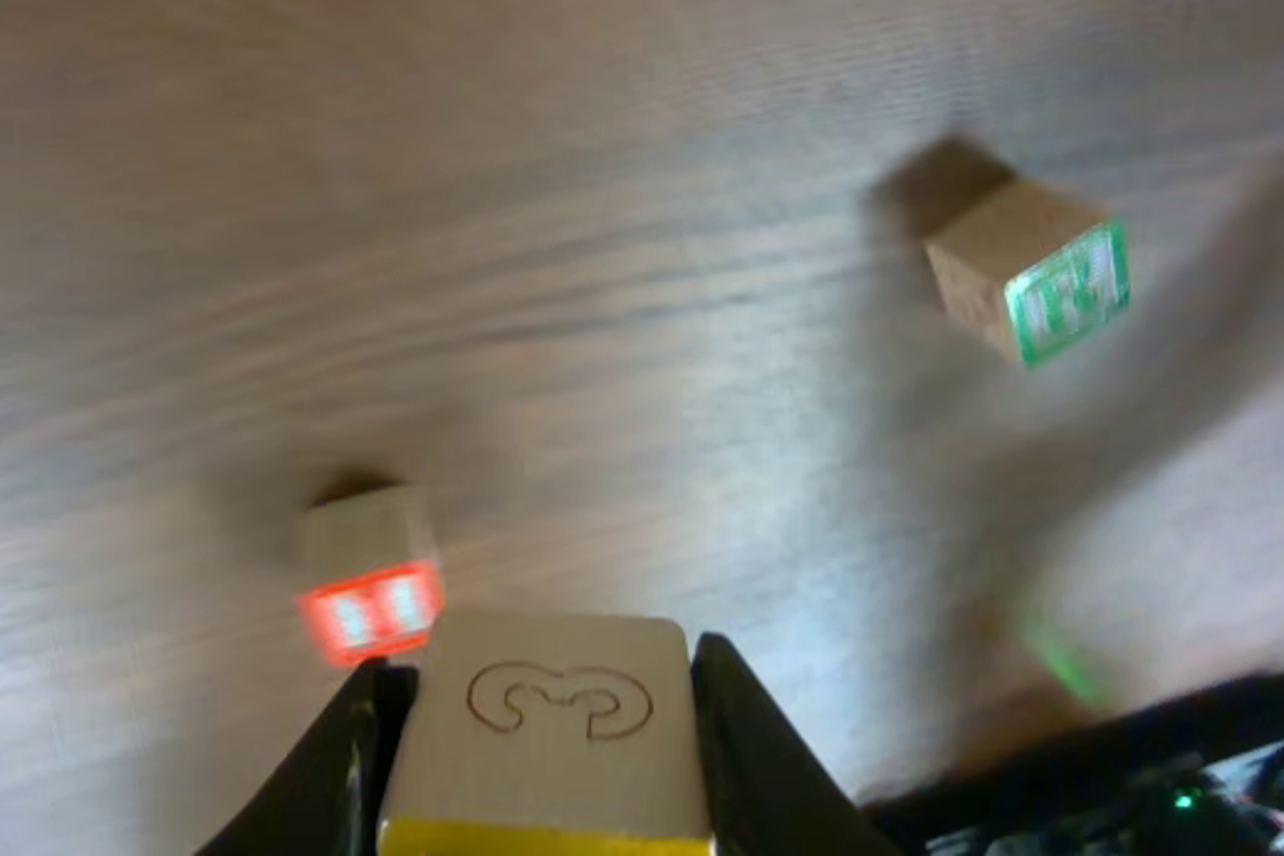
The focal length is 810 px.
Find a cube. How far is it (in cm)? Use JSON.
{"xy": [1032, 253], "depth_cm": 19.6}
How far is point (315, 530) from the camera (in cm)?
20.9
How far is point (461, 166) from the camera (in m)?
0.17
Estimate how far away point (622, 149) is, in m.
0.18
